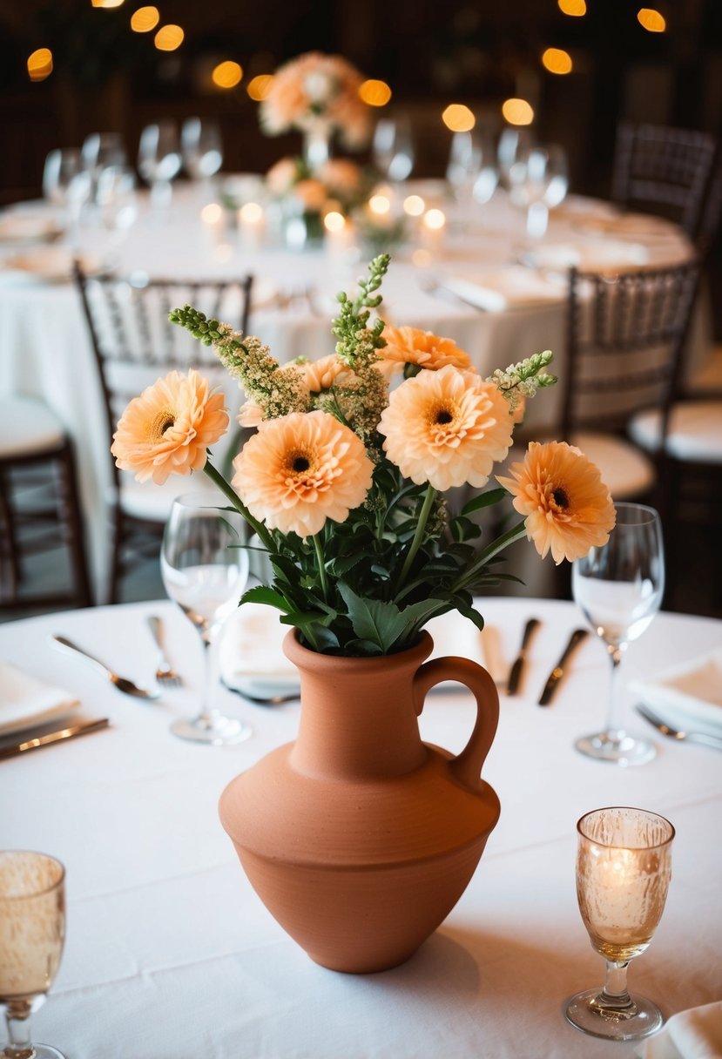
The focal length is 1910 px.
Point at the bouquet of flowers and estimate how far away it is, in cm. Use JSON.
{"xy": [371, 470], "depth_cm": 116.0}
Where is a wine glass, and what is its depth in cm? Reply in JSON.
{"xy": [620, 613], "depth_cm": 156.8}
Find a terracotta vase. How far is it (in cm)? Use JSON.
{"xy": [367, 809], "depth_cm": 122.5}
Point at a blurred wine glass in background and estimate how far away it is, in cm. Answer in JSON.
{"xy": [68, 186], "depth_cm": 357.5}
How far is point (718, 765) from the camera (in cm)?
153.7
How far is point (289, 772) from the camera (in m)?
1.26
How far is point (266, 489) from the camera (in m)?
1.15
